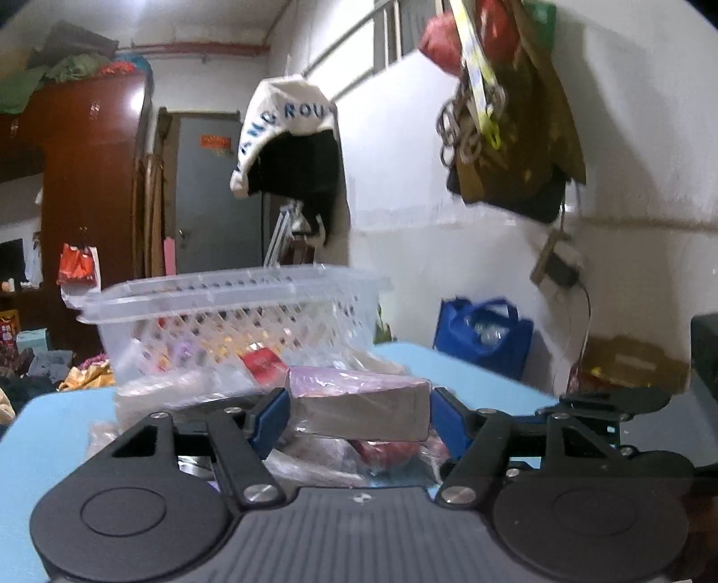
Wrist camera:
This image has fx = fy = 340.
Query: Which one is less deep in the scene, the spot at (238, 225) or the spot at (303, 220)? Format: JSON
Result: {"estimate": "spot at (303, 220)"}
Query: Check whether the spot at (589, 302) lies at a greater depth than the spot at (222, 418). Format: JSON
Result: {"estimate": true}
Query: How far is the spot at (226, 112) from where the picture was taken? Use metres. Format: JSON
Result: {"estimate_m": 2.46}
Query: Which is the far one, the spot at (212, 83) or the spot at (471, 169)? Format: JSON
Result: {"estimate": "spot at (212, 83)"}
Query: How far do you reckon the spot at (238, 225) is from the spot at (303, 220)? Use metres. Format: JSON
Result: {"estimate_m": 1.40}
